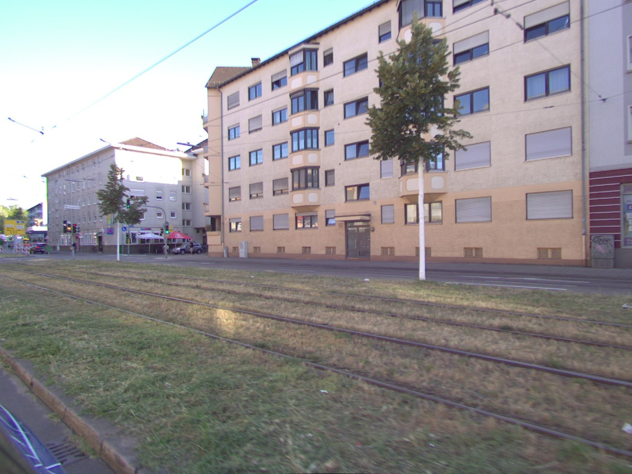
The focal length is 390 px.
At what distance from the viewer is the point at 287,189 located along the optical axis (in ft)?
101

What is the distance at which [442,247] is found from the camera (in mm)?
21481

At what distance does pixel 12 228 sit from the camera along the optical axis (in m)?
49.4

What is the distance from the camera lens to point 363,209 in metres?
25.4

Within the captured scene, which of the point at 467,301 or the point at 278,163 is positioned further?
the point at 278,163

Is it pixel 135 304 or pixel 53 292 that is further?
pixel 53 292

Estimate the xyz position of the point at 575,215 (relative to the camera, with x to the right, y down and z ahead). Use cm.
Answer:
(1148, -92, 1693)

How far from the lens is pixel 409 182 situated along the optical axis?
872 inches

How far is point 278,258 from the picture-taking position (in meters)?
31.7

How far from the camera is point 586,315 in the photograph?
719cm

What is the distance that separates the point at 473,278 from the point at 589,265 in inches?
193

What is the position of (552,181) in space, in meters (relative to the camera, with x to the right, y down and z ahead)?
(10.83, -2.49, 17.59)

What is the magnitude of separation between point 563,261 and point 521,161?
4.92m

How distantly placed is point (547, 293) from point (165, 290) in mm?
11970

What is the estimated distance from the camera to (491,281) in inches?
617

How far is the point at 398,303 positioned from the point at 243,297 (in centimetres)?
436

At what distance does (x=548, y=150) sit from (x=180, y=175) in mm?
56249

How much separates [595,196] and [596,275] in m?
3.46

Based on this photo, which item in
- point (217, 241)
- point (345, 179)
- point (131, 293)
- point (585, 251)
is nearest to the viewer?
point (131, 293)

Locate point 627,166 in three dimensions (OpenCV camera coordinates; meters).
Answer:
(12.78, -2.79, 15.59)

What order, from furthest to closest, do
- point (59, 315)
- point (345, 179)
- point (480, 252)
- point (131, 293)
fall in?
1. point (345, 179)
2. point (480, 252)
3. point (131, 293)
4. point (59, 315)

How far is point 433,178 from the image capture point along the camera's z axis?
21273mm

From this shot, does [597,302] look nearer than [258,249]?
Yes
